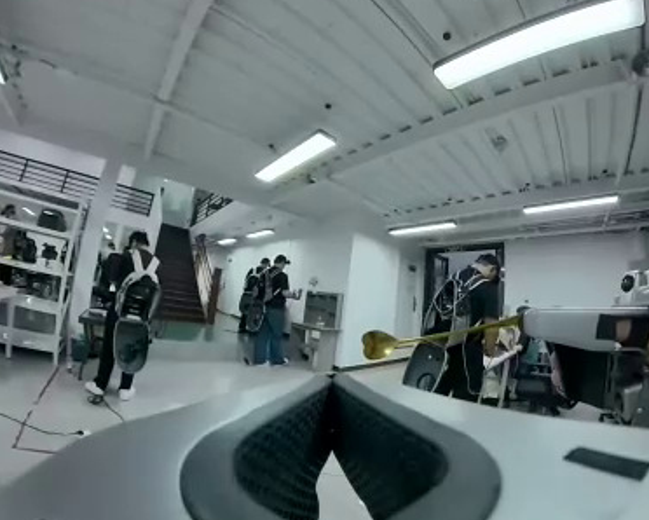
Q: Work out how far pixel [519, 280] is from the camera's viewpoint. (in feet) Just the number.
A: 14.5
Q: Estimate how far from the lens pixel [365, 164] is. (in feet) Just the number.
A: 9.1
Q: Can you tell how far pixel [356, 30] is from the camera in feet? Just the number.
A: 4.5
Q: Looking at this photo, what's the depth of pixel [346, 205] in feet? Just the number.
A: 15.0
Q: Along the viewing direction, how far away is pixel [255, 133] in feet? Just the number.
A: 9.0
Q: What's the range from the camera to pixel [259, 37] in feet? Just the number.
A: 4.9
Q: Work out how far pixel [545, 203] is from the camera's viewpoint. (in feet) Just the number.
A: 9.3
